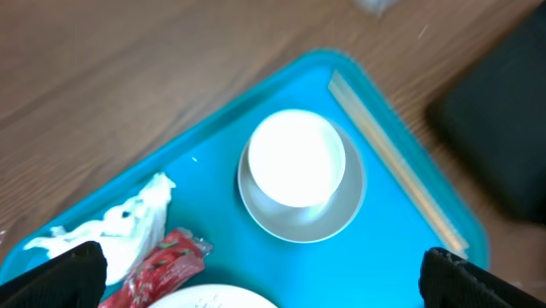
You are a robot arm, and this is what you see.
the spot at pixel (118, 174) depth (from camera): 322 mm
sensor-to-spot at pixel (62, 151) distance: 317 mm
the spot at pixel (118, 174) ↔ the spot at pixel (302, 295) distance: 219 mm
